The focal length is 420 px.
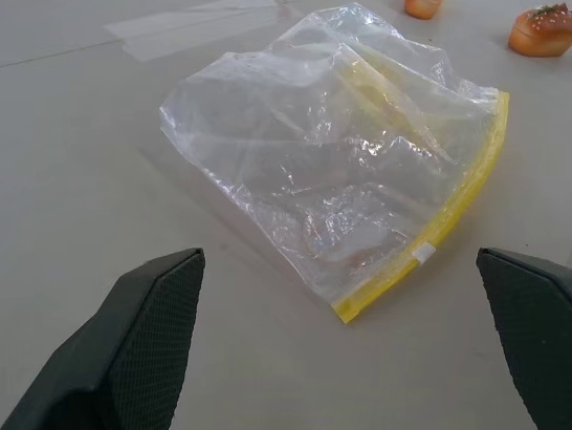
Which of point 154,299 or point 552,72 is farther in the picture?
point 552,72

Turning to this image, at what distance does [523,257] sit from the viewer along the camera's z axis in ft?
0.285

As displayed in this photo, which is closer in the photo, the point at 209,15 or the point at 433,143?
the point at 433,143

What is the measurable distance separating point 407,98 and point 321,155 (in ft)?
0.210

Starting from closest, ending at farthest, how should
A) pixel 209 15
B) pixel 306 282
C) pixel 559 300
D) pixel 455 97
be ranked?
pixel 559 300 → pixel 306 282 → pixel 455 97 → pixel 209 15

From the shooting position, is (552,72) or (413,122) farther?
(552,72)

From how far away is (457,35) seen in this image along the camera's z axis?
1.329 feet

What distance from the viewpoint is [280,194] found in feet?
0.640

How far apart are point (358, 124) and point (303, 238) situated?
66 mm

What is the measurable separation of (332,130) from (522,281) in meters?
0.136

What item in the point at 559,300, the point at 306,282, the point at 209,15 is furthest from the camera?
the point at 209,15

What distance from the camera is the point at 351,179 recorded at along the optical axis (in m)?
0.201

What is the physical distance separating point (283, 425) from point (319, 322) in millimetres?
48

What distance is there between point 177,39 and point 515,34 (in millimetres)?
314

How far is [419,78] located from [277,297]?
0.148m

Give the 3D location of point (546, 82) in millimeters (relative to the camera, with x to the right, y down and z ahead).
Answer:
(232, -119, 361)

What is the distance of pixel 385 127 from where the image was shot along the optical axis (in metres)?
0.212

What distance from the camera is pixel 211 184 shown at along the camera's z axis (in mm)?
210

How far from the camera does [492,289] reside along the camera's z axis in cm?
9.4

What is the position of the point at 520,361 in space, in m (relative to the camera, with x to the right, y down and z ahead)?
(0.047, 0.030, 0.080)

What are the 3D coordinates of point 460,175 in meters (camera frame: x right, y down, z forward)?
(0.089, -0.020, 0.208)

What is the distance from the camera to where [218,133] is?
0.202 metres

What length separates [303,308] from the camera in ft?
0.548
